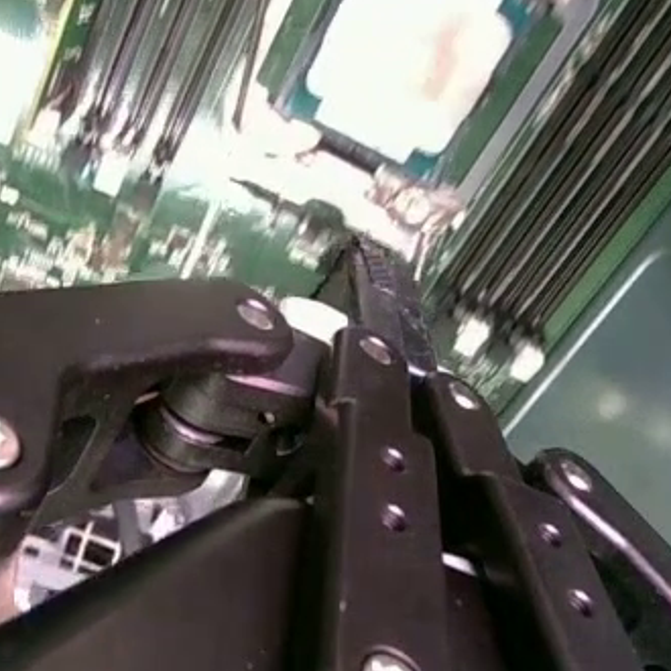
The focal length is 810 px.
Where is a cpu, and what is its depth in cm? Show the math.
Pixel: (409, 39)
Endpoints: (335, 12), (478, 95)
Apparent size = sqrt((478 - 335)**2 + (95 - 12)**2) = 165 px
Actual size ~ 4.4 cm
Depth = focal length * actual size / apparent size = 810 * 4.4 / 165 = 21.6 cm
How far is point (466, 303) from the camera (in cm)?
24.9
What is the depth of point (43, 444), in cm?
7.7
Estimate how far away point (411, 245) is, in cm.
24.6
